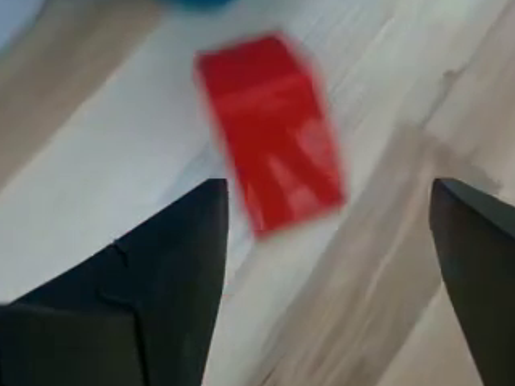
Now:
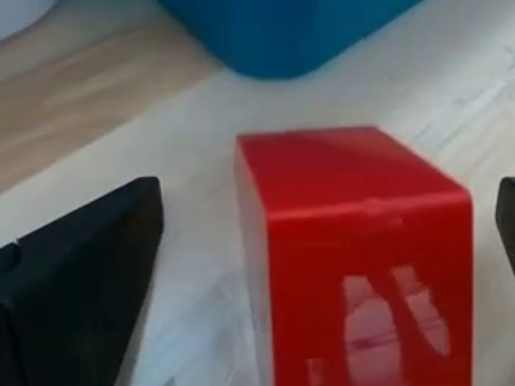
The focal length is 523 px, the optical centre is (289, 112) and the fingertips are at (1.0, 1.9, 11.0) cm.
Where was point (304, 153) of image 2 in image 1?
[235, 64]
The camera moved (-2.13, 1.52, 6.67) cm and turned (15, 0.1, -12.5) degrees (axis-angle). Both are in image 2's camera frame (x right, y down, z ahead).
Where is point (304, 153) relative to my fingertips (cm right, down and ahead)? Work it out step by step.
In image 1: (235, 64)
Lens distortion: small
With the camera's turn undone = (235, 64) rotated by (-15, -0.1, 12.5) degrees = (230, 190)
Shift in x = 230 - 304 = -74 px
Pixels from centre = 230 - 289 = -59 px
Depth = (focal length * move right - pixels from centre * move ahead) / shift = (523 * (-2.13) - (-59) * 6.67) / (-74) = (-1113.99 - (-393.53)) / (-74) = -720.46 / (-74) = 9.7 cm
Right of the camera = (x - centre x) * depth / focal length = (304 - 289) * 9.7 / 523 = 0.3 cm
Down from the camera = (y - centre y) * depth / focal length = (153 - 112) * 9.7 / 523 = 0.8 cm
Offset = (right, down, depth) - fingertips = (0.3, 0.8, 9.7) - (1.0, 1.9, 11.0) = (-0.7, -1.1, -1.3) cm
Between the fingers? maybe
